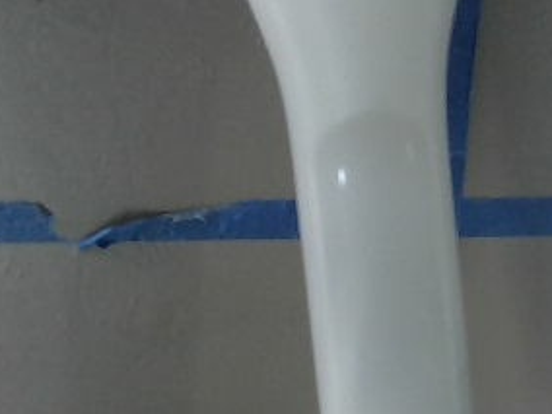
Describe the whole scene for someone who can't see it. A shiny white object with a smooth, rounded shape runs from the top of the view to the bottom, wider at its upper end. Behind it is a plain grey-brown surface with strips of blue tape, one running across and another running up near the right side. The tape on the left is broken and lifting.
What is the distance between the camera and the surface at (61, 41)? 0.179 m
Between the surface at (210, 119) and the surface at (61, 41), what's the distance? 0.033 m
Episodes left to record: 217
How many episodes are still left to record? There are 217 episodes left to record.
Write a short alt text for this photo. A smooth, glossy white object in front of a grey-brown surface marked with blue tape.
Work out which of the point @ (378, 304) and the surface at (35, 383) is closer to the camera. the point @ (378, 304)
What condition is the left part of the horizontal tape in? Torn and peeling
